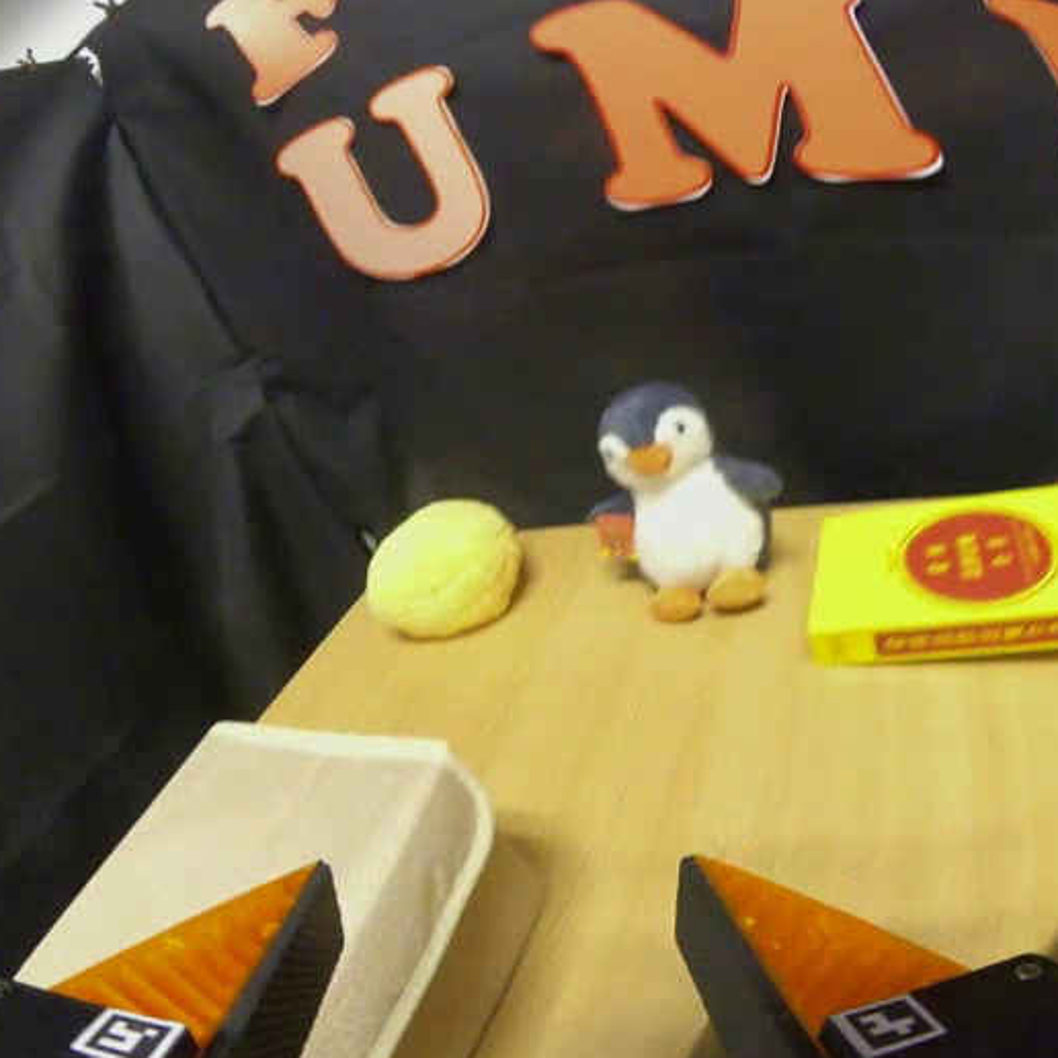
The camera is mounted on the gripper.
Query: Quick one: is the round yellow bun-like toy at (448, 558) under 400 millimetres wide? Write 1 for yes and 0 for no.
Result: 1
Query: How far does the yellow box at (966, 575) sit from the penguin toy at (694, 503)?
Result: ~248 millimetres
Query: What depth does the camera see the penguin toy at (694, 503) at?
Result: It's 572 millimetres away.
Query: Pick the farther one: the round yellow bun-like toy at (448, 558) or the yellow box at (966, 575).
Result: That would be the round yellow bun-like toy.
